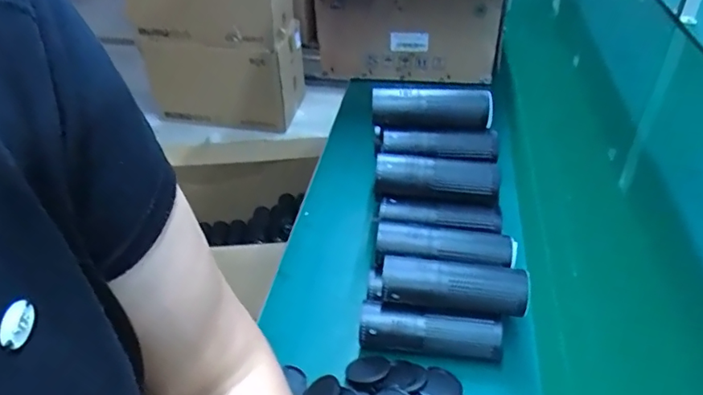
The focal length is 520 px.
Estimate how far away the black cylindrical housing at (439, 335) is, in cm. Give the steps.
Edges: (359, 324), (501, 340)
Actual size ≈ 16.6 cm
Apparent size = √((501 - 359)² + (340 - 324)²) = 143 px
Depth = focal length × actual size / apparent size = 520 × 16.6 / 143 = 60.4 cm
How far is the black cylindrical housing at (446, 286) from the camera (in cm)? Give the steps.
Edges: (381, 278), (529, 293)
Actual size ≈ 16.9 cm
Apparent size = √((529 - 381)² + (293 - 278)²) = 149 px
Depth = focal length × actual size / apparent size = 520 × 16.9 / 149 = 59.0 cm
